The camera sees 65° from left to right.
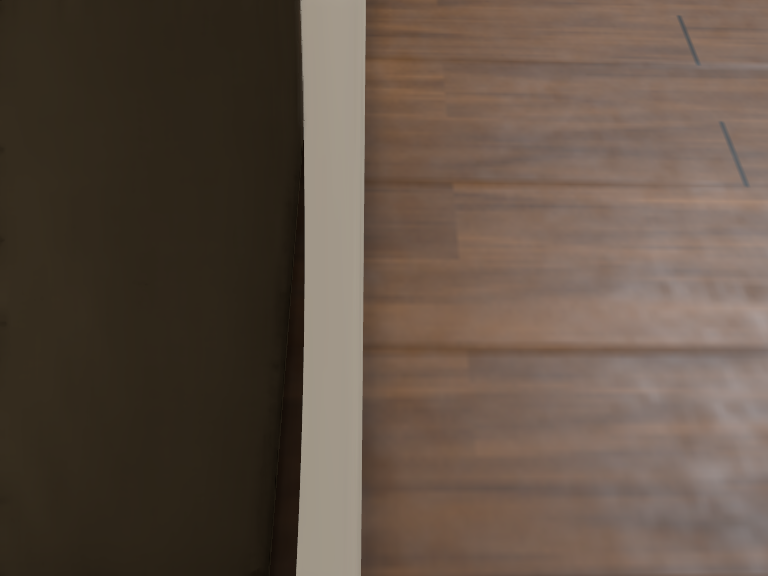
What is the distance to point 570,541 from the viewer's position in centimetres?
67.4

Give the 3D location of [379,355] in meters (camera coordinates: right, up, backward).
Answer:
(-0.006, -0.087, -0.780)

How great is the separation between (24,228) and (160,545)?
192 mm

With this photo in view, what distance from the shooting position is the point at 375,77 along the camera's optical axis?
1.042 meters

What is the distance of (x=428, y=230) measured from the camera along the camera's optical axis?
883 mm

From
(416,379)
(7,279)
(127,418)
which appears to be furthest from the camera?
(416,379)

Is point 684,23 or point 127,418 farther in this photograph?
point 684,23

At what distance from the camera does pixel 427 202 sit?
0.909 metres

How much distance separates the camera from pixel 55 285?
0.652ft

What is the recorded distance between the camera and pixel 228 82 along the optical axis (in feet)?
1.465

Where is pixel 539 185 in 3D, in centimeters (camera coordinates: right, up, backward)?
(24.0, 15.8, -93.2)

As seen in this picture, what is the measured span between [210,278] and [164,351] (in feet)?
0.323

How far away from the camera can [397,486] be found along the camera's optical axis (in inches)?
27.50

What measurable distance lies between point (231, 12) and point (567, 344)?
57.0cm

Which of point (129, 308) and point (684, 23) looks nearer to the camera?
point (129, 308)

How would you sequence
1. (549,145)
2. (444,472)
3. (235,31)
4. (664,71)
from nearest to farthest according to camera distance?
(235,31) < (444,472) < (549,145) < (664,71)

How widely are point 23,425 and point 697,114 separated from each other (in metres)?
1.108

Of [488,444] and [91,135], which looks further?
[488,444]

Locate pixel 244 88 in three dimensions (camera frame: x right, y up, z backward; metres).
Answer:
(-0.117, 0.167, -0.505)

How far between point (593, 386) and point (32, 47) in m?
0.722

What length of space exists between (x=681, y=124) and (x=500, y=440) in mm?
644

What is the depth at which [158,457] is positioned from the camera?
0.300 meters

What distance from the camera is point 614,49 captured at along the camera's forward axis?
1.099 meters
